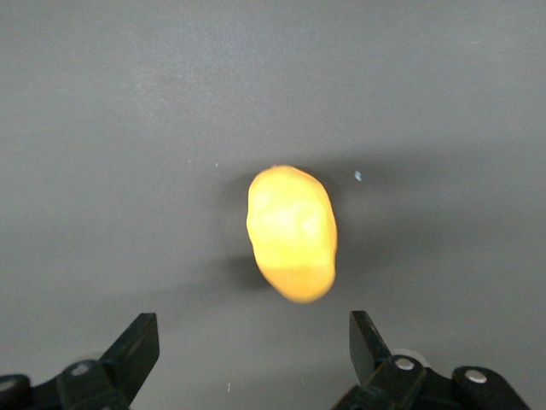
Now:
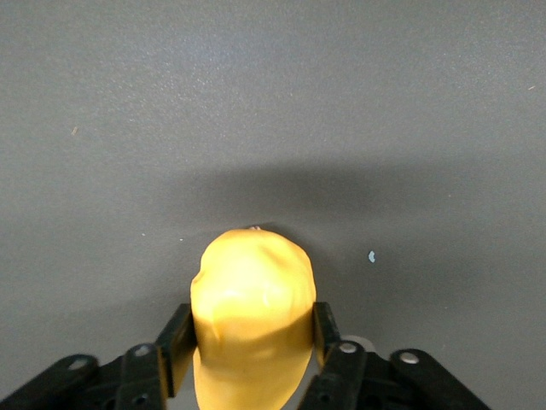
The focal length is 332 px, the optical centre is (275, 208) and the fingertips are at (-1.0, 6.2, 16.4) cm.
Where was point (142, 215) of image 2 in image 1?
[188, 146]
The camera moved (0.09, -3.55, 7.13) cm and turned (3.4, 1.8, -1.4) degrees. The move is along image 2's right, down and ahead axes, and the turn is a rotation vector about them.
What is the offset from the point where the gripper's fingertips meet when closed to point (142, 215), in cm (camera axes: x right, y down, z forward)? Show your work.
Same point in image 1: (188, 146)
Lens distortion: small
Without the rotation = (188, 146) rotated by (-3.4, -1.8, 1.4) degrees = (179, 164)
Shift in y = 164 - 215 = -51 px
Pixels from centre = 164 - 208 = -44 px
Depth = (focal length · move down - pixels from centre · move ahead) / shift = (332 · (-3.55) - (-44) · 7.13) / (-51) = (-1178.6 - (-313.72)) / (-51) = -864.88 / (-51) = 17.0 cm
Right of the camera = (x - centre x) · depth / focal length = (142 - 275) · 17.0 / 332 = -6.8 cm
Down from the camera = (y - centre y) · depth / focal length = (215 - 208) · 17.0 / 332 = 0.4 cm
From the fingertips = (right, down, depth) - fingertips = (-6.8, 0.4, 17.0) - (-1.0, 6.2, 16.4) = (-5.8, -5.8, 0.6) cm
Between the fingers? no
